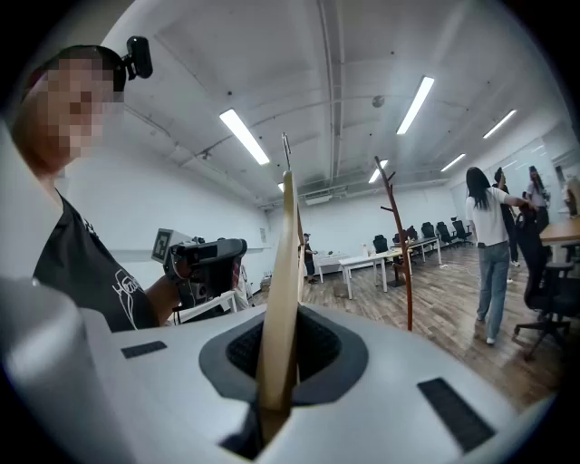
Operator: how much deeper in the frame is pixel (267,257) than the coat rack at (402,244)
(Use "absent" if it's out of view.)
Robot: About 4.37 metres
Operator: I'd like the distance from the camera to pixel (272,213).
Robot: About 5.59 metres
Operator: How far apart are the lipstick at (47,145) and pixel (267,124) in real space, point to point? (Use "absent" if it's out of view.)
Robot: absent
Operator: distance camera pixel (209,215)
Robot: About 2.62 metres
